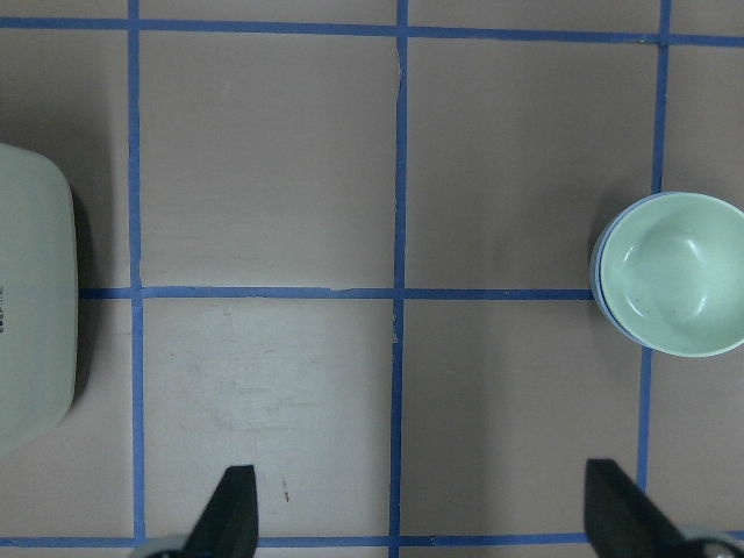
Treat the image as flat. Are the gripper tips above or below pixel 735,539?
In the image, the gripper tips are above pixel 735,539.
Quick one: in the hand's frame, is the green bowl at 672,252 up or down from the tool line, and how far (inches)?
Shift 1.8 inches up.
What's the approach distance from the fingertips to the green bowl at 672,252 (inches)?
About 13.7 inches, forward only.
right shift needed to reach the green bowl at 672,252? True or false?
true
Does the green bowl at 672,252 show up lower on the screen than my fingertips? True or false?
False.
